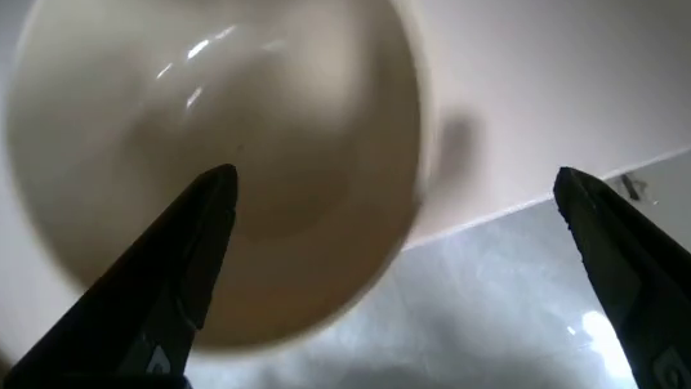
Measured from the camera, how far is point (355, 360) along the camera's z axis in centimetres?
61.7

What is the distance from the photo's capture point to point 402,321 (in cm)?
59.7

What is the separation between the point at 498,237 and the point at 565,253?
0.284 ft

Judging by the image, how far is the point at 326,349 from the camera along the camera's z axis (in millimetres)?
627

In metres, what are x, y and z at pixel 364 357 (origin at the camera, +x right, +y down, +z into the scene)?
(0.028, 0.237, 0.613)

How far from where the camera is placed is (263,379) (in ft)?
2.142

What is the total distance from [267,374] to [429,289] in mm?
284

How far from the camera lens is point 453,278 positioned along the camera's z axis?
576mm

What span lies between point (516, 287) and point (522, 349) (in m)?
0.084

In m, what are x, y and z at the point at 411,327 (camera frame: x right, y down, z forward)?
(0.095, 0.189, 0.593)

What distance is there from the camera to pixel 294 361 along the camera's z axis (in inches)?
25.22

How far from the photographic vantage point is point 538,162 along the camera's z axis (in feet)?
0.571

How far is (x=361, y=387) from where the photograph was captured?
0.617 metres

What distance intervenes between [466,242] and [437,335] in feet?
0.448

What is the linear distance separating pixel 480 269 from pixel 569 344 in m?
0.148

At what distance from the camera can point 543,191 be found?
0.569ft

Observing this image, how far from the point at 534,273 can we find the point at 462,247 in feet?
0.325

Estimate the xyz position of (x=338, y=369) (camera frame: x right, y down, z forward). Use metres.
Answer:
(-0.009, 0.257, 0.624)
